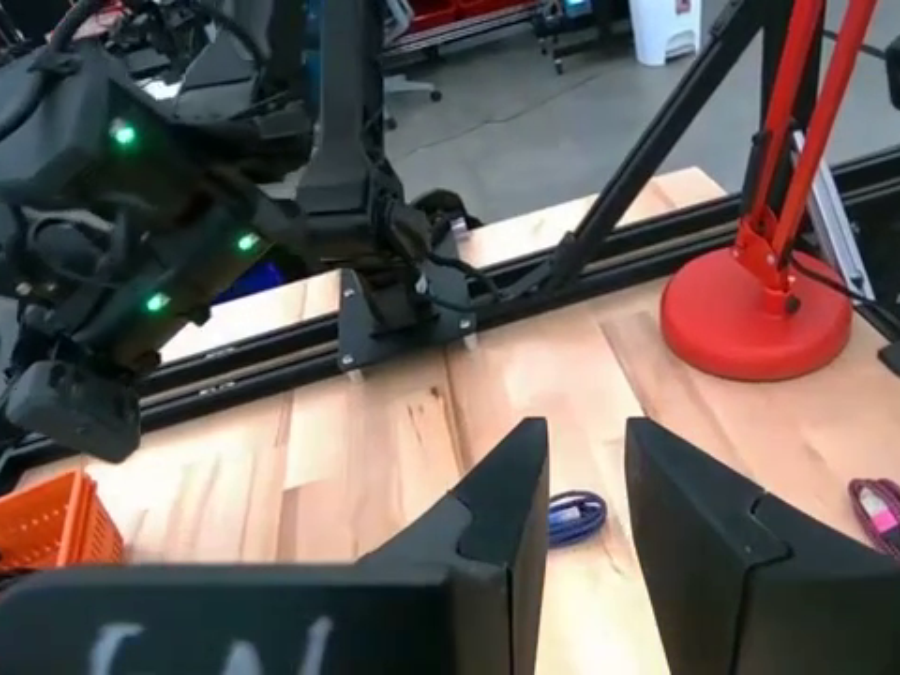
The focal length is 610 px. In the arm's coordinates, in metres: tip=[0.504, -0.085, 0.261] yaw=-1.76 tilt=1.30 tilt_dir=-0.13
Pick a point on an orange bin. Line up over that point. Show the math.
Orange bin: pixel (66, 542)
Spot straight below the gripper: below the picture
Gap right in the picture ≈ -0.339 m
Gap up in the picture ≈ 0.148 m
Picture right, in the arm's axes = (cos(yaw), sin(yaw)) = (cos(-1.76), sin(-1.76)) = (-0.188, -0.982)
Picture up, in the arm's axes = (-sin(yaw), cos(yaw)) = (0.982, -0.188)
Move = gap right × picture right + gap up × picture up = -0.339 × (-0.188, -0.982) + 0.148 × (0.982, -0.188) = (0.209, 0.305) m
New position = tip + move = (0.504, -0.085) + (0.209, 0.305) = (0.713, 0.220) m
Length of the move = √(0.209² + 0.305²) = 0.370 m
Lined up before the move (within 0.02 m)? 0.370 ≥ 0.02, so no
